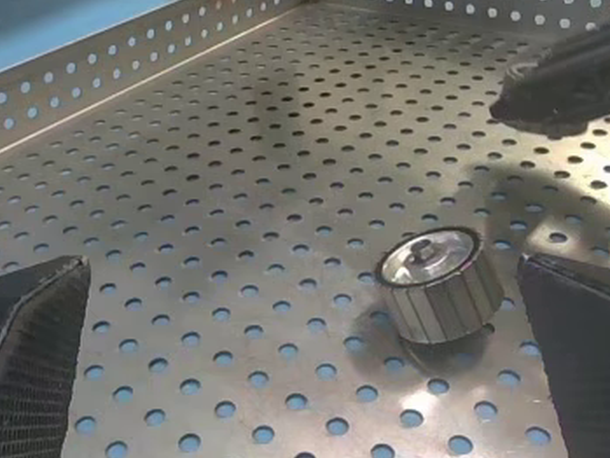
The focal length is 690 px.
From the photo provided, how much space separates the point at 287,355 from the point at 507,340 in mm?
70

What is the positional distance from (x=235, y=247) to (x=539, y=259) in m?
0.173

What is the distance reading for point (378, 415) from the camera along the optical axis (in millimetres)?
200

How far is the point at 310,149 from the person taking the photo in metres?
0.330

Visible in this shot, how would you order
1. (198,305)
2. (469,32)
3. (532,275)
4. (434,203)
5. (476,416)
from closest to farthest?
(532,275), (476,416), (198,305), (434,203), (469,32)

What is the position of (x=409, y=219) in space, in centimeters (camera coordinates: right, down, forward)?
(4.1, -0.4, 28.0)

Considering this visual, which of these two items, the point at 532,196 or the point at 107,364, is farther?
the point at 532,196

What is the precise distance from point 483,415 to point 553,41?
0.292 m

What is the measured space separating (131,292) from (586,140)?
0.214 metres

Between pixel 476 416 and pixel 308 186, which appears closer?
pixel 476 416

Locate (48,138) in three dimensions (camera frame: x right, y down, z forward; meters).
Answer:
(-0.138, -0.049, 0.357)

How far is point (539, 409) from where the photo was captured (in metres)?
0.201

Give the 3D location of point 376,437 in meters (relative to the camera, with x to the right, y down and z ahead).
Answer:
(0.020, 0.058, 0.194)

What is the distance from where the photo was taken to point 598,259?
0.840 feet

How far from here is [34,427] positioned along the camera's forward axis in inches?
3.01

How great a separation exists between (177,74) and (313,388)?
10.53 inches

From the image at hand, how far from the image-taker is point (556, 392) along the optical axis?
99 mm

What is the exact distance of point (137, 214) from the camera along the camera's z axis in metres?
0.290

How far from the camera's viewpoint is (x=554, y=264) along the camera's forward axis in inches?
4.03

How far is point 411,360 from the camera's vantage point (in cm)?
21.8

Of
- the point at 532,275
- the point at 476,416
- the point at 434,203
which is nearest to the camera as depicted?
the point at 532,275

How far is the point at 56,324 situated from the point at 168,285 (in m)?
0.164

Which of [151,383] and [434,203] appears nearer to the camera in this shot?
[151,383]
